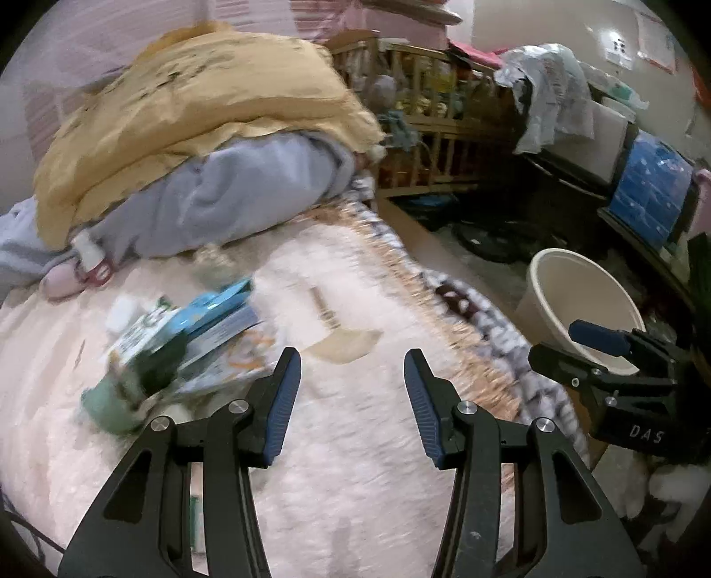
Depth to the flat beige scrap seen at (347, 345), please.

25.7 centimeters

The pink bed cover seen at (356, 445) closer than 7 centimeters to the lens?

No

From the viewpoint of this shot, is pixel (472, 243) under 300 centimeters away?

Yes

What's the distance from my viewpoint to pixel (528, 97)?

67.1 centimeters

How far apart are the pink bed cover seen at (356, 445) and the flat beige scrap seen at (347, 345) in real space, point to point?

9.8 centimeters

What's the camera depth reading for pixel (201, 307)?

25.2 centimeters

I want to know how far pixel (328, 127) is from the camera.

35.0 centimeters

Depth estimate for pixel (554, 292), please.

43.9 centimeters

